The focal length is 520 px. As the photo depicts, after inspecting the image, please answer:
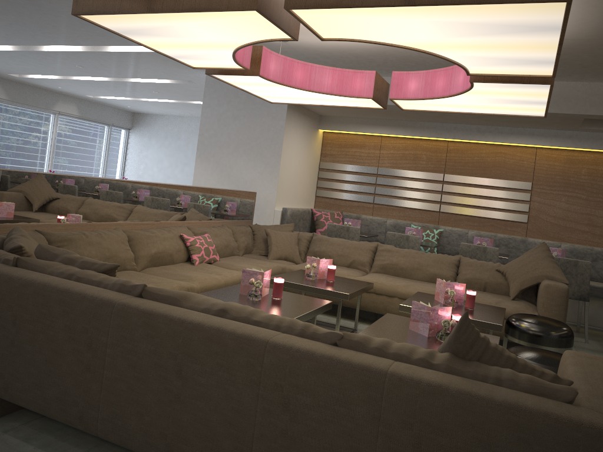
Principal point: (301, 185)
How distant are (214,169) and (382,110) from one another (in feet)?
7.48

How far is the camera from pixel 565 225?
248 inches

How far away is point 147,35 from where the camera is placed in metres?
3.11

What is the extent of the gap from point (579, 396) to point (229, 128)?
5683 millimetres

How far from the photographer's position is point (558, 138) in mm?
6207

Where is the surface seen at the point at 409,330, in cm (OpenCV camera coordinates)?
(59, 80, 285)

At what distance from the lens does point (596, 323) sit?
18.7 feet

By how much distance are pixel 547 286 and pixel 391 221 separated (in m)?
3.08

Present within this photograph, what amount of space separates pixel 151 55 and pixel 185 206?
2539 millimetres

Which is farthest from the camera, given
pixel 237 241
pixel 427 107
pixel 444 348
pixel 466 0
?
pixel 237 241

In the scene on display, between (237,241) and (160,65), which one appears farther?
(160,65)

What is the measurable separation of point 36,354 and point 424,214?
5641mm

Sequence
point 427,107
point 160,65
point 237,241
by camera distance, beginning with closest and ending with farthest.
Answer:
point 427,107, point 237,241, point 160,65

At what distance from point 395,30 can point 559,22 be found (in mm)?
700

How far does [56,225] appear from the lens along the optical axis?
3.44 m

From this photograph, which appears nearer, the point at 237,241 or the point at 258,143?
the point at 237,241

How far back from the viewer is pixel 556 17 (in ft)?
6.75

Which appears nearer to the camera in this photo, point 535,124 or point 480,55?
point 480,55

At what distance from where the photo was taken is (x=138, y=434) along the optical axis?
1793mm

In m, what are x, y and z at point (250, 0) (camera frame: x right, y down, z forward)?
(-0.23, -0.84, 2.38)

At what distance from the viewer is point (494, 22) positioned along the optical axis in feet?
7.19

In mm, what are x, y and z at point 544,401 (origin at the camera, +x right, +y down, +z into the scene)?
(647, 576, 1388)

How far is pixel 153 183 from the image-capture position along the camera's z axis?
4.29 metres
